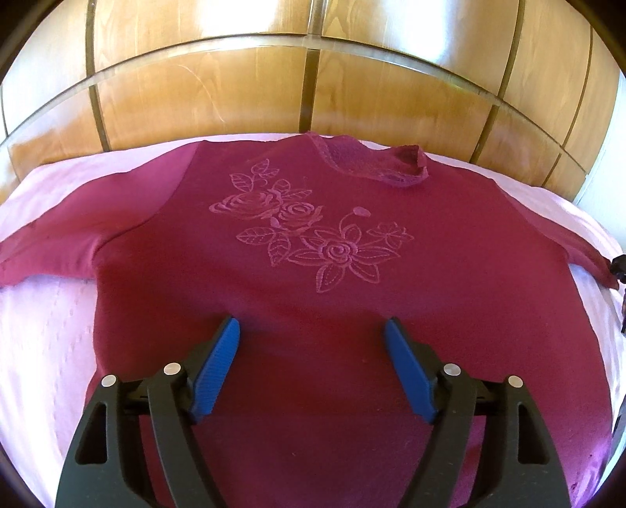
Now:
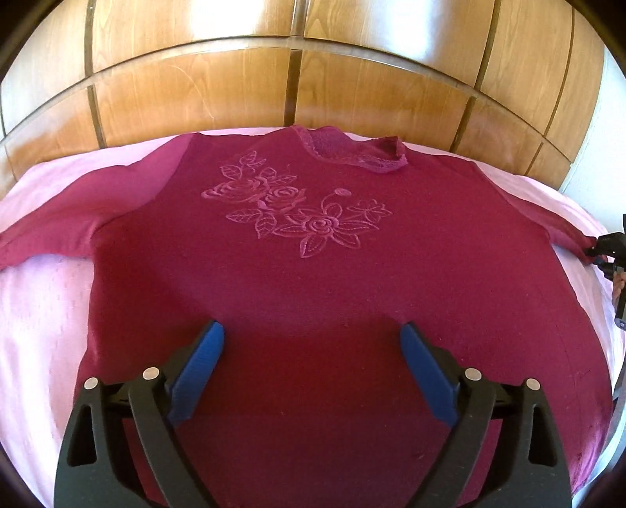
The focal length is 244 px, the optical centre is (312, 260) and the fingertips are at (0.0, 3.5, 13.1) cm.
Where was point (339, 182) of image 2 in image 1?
[358, 199]
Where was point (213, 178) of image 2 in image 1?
[223, 189]
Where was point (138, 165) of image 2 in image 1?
[141, 174]
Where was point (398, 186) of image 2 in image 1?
[419, 204]
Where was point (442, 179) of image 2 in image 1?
[464, 196]
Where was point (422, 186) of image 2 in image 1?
[443, 204]
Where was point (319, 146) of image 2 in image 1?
[336, 156]
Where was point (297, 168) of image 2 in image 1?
[313, 181]
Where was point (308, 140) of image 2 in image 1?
[325, 149]
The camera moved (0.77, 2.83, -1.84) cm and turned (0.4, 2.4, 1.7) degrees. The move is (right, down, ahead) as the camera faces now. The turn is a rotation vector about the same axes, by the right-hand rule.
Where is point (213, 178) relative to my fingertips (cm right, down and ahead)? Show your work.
Same point in image 1: (223, 189)
Lens distortion: too large to triangulate
Estimated depth ≈ 18.0 cm
Right of the camera ≈ -8.1 cm
Down from the camera ≈ -6.7 cm
From the fingertips = (right, down, depth) − fingertips = (-8.1, -6.7, 18.0) − (0.0, 3.5, 13.1) = (-8.1, -10.2, 4.9) cm
Would the fingertips close on that exact spot? no
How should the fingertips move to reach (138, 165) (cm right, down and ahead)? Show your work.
Same point in image 1: (141, 174)
Lens distortion: too large to triangulate
Estimated depth ≈ 18.1 cm
Right of the camera ≈ -17.2 cm
Down from the camera ≈ -9.4 cm
From the fingertips = (right, down, depth) − fingertips = (-17.2, -9.4, 18.1) − (0.0, 3.5, 13.1) = (-17.2, -12.9, 5.0) cm
Would the fingertips close on that exact spot? no
